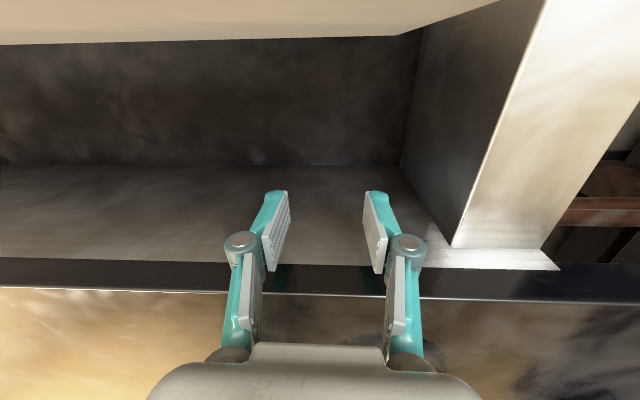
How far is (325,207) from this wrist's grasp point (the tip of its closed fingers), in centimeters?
6.5

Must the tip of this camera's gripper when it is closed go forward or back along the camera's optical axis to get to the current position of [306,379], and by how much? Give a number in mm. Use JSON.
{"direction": "back", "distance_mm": 89}

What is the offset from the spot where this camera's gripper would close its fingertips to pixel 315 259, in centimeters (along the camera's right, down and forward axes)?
(-0.6, 2.8, 1.3)

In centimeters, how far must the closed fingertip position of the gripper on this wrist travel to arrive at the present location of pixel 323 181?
11.1

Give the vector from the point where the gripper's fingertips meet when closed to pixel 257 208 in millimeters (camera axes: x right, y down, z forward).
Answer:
(-59, -4, 65)

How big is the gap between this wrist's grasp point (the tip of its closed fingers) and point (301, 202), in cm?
7.6

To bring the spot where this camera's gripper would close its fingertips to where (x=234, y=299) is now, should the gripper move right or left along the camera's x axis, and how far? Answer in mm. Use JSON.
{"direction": "left", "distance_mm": 33}

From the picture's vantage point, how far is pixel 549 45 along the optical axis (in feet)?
0.312

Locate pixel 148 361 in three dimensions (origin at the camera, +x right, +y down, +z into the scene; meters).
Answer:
(-0.137, 0.129, 0.181)

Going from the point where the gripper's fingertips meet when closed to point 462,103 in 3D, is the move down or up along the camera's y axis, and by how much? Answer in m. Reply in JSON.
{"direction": "up", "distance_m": 0.072}

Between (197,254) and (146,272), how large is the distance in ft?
0.096

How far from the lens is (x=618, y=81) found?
0.330ft

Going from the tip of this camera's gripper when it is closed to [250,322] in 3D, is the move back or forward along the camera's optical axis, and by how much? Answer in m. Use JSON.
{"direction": "back", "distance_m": 0.062}

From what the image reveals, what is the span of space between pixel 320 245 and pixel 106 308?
141 mm

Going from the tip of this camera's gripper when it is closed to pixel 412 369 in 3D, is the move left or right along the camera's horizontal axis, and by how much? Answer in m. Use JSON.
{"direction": "right", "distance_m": 0.020}

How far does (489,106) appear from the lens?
4.68 inches

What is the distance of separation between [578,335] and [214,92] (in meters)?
0.345

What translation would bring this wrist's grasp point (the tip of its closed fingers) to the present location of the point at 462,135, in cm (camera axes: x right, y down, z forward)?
(8.6, -5.2, 0.7)

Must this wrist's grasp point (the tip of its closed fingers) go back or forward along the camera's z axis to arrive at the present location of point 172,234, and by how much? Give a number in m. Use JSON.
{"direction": "forward", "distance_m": 0.037}

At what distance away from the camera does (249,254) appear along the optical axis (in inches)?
3.77
